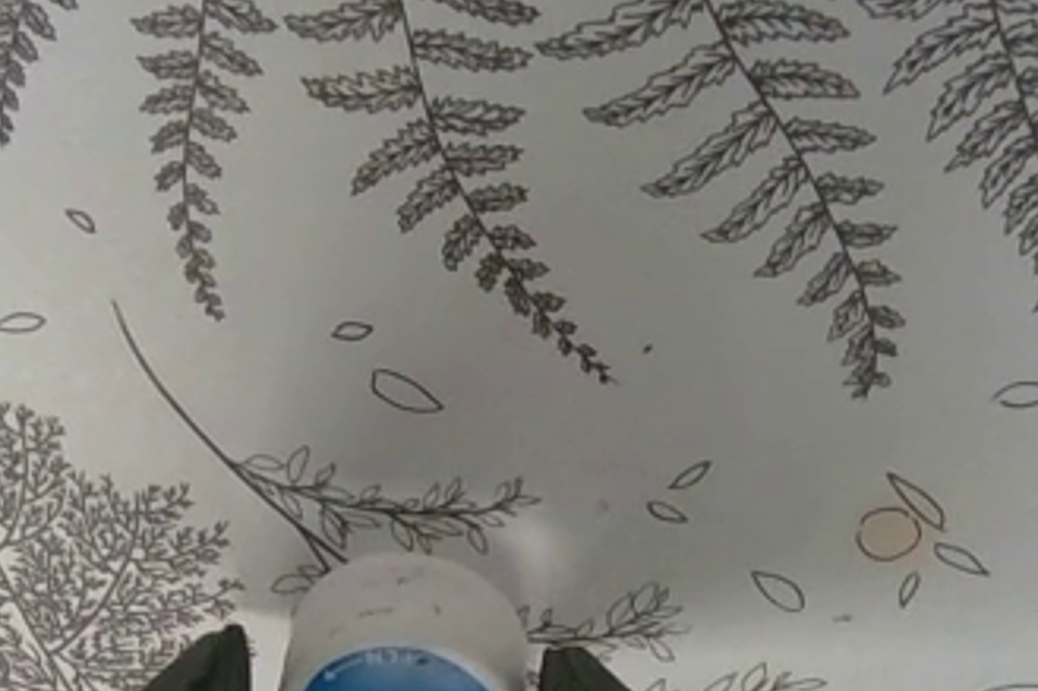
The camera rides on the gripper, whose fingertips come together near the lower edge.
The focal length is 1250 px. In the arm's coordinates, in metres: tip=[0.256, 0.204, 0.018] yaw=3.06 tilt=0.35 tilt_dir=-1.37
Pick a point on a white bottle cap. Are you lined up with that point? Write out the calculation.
White bottle cap: pixel (405, 676)
Where the gripper would land: (392, 665)
Offset right in the picture ≈ 0.003 m
Offset up in the picture ≈ 0.003 m
Picture right, in the arm's axes = (cos(yaw), sin(yaw)) = (cos(3.06), sin(3.06)) = (-0.997, 0.082)
Picture up, in the arm's axes = (-sin(yaw), cos(yaw)) = (-0.082, -0.997)
Move = offset right * picture right + offset up * picture up = 0.003 * (-0.997, 0.082) + 0.003 * (-0.082, -0.997) = (-0.003, -0.003) m
Goal = tip + move = (0.256, 0.204) + (-0.003, -0.003) = (0.253, 0.201) m
Length of the move = sqrt((-0.003)^2 + (-0.003)^2) = 0.004 m
Lined up (within 0.02 m)? 0.004 < 0.02, so yes
